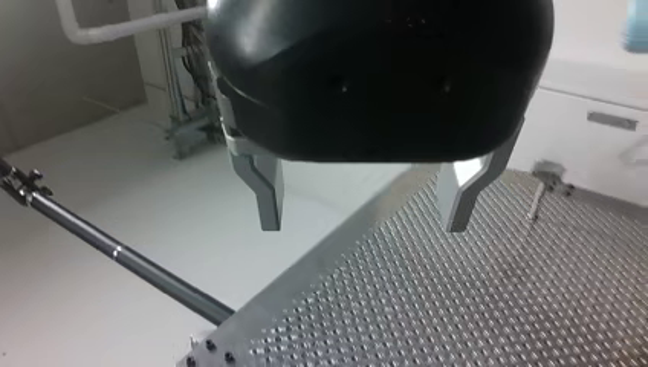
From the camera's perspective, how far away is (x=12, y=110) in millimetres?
2290

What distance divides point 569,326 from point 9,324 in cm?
156.4

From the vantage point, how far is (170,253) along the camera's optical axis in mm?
1734

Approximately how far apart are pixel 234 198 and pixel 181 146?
0.473 m

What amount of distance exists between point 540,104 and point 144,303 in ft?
4.446

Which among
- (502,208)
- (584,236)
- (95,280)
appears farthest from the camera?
(95,280)

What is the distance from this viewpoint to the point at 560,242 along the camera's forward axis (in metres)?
0.744

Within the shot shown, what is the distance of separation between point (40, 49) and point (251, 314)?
2.337 m

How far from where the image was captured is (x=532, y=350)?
56.4 cm

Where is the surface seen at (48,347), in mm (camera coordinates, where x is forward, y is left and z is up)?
(1380, 834, -445)

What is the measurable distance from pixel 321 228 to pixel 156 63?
150.7 cm

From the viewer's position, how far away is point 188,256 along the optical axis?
1.722 m

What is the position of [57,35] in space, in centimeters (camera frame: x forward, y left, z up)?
(234.8, 137.2, 81.8)

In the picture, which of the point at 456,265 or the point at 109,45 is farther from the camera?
the point at 109,45

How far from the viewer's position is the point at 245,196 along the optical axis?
2.054 m

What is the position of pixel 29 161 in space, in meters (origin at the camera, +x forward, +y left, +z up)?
(2.269, 1.459, 0.178)

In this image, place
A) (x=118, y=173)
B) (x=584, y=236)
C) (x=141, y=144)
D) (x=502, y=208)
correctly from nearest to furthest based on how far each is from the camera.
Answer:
(x=584, y=236)
(x=502, y=208)
(x=118, y=173)
(x=141, y=144)

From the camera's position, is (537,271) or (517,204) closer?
(537,271)

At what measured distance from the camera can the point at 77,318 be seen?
4.833 feet

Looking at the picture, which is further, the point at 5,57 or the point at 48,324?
the point at 5,57

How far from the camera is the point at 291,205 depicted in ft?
6.588

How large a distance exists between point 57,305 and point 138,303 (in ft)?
0.837

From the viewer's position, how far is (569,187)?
0.888 metres
